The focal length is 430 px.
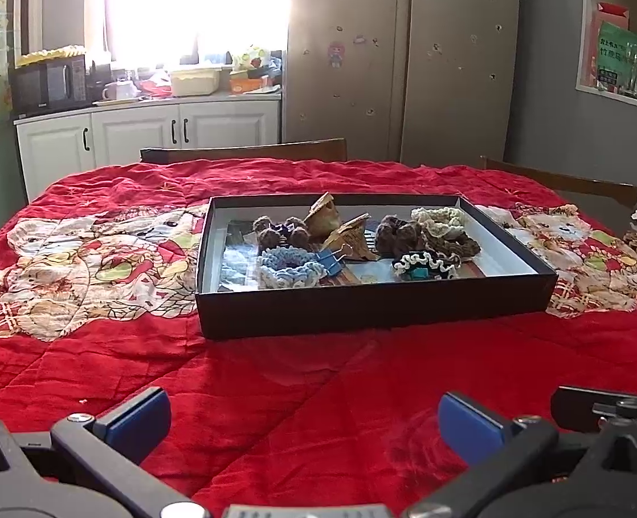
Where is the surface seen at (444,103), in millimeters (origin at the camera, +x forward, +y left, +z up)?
(1527, -490, 609)

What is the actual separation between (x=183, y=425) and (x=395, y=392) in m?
0.14

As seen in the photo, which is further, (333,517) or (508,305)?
(508,305)

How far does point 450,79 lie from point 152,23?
5.366 ft

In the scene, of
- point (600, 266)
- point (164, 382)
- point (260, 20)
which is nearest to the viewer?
point (164, 382)

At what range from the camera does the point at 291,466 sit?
8.40 inches

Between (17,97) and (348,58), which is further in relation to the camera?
(17,97)

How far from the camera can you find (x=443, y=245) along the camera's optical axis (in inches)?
17.21

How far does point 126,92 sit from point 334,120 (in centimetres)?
105.0

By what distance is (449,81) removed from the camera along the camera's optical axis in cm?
148.9

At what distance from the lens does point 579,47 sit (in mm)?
1160

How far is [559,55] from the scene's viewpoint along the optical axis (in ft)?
4.17

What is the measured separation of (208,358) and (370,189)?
0.42 meters

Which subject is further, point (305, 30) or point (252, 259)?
point (305, 30)

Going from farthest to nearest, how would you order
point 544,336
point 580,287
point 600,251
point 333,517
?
1. point 600,251
2. point 580,287
3. point 544,336
4. point 333,517

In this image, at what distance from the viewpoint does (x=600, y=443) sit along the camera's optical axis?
0.07 metres

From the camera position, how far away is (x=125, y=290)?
0.37m

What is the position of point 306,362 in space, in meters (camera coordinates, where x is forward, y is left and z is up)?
(0.297, 0.009, -0.074)

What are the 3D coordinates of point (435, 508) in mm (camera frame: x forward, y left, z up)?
(60, -20, -41)

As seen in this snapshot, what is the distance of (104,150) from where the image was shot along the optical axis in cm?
181.1

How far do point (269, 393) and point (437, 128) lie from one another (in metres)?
1.52

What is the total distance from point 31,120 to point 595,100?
2408 mm

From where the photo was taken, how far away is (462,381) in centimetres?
28.1
